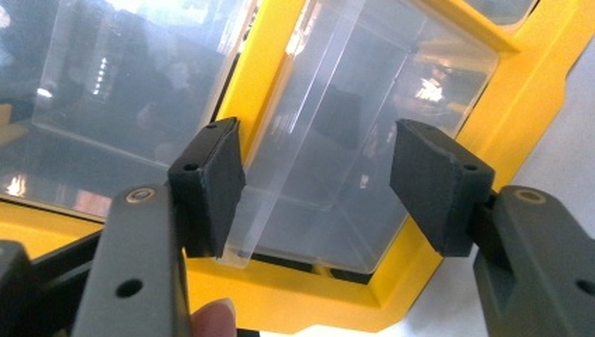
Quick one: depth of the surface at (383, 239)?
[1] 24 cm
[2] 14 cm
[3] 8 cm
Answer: 2
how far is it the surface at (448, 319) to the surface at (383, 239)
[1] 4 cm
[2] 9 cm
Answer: 1
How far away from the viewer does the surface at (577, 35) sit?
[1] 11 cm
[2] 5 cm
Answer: 1
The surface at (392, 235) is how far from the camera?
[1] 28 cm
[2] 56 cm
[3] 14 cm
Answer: 3
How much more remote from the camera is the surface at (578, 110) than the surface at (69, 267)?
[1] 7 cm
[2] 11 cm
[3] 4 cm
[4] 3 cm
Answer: 3
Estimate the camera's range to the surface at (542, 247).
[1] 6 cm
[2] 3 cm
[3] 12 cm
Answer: 1
